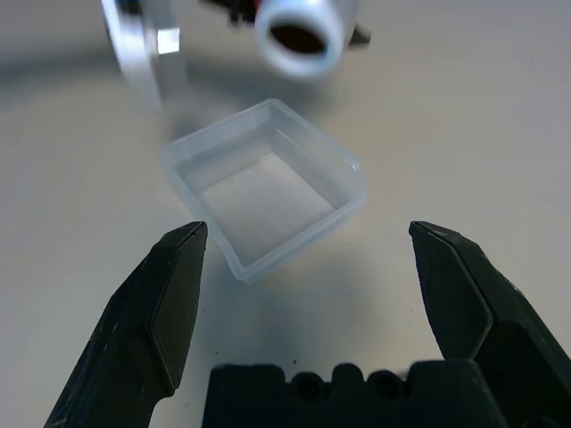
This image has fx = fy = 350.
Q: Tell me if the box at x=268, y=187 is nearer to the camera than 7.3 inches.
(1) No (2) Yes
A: (1) No
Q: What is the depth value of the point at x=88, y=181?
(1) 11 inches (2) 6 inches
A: (1) 11 inches
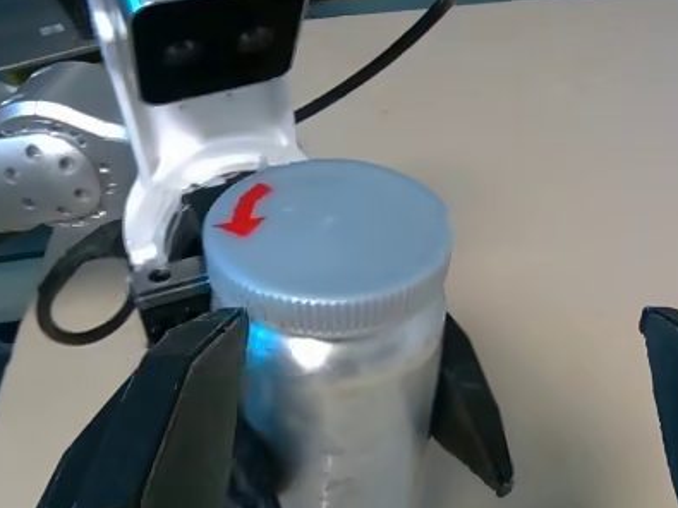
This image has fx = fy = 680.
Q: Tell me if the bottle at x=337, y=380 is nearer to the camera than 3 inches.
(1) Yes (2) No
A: (2) No
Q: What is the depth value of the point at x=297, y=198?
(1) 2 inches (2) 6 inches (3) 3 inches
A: (2) 6 inches
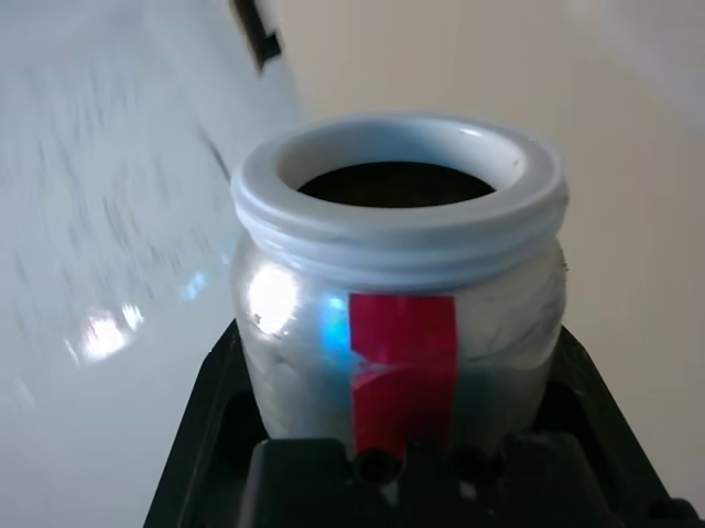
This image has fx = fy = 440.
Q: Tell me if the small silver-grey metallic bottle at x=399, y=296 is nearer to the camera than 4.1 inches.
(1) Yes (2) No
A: (1) Yes
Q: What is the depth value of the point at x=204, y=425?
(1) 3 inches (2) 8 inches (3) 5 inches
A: (1) 3 inches
